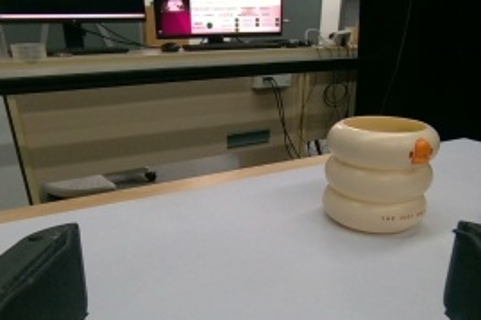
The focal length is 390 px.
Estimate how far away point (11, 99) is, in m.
1.272
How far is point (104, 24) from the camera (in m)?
1.814
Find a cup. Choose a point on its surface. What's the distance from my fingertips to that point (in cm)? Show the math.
Where the fingertips would meet: pixel (258, 236), depth ≈ 11.2 cm
Cup: pixel (379, 176), depth ≈ 35.2 cm
Ahead = object depth - fingertip depth = 35.2 - 11.2 = 24.0 cm
Right of the fingertips ≈ 13.4 cm
Down from the fingertips ≈ -4.1 cm
Straight-line distance = sqrt(ahead^2 + right^2 + down^2) = sqrt(24.0^2 + 13.4^2 + (-4.1)^2) = 27.8 cm
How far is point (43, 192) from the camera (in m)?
1.442
